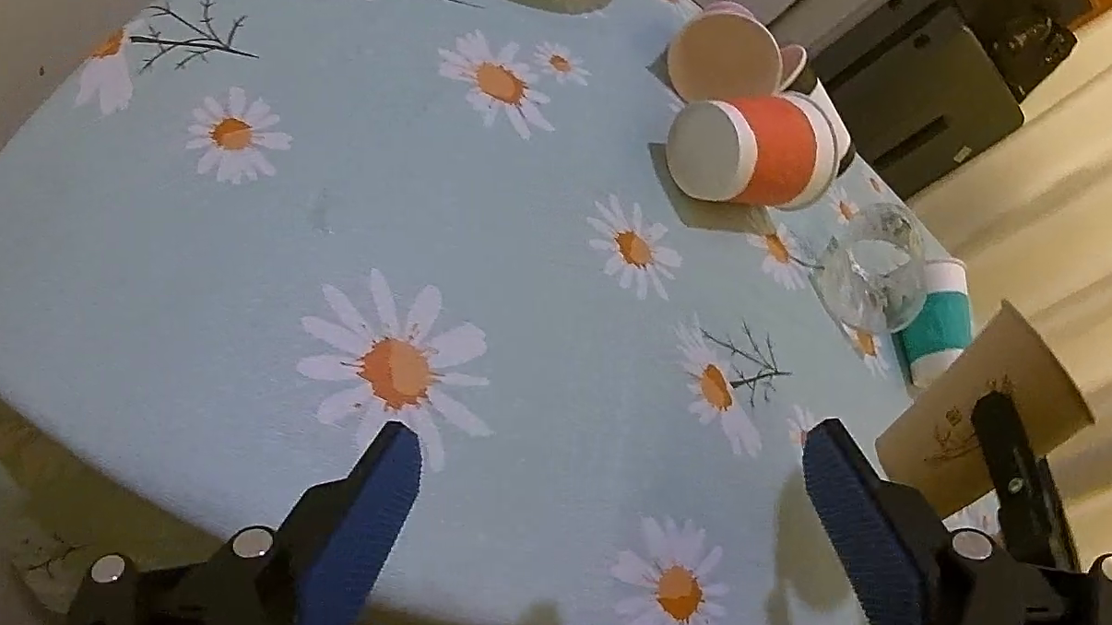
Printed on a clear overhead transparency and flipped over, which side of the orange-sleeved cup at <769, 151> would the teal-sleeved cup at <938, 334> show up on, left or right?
Left

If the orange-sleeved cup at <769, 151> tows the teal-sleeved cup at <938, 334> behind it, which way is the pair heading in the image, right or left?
Left

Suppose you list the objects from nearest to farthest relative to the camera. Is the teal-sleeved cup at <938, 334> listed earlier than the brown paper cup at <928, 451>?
No

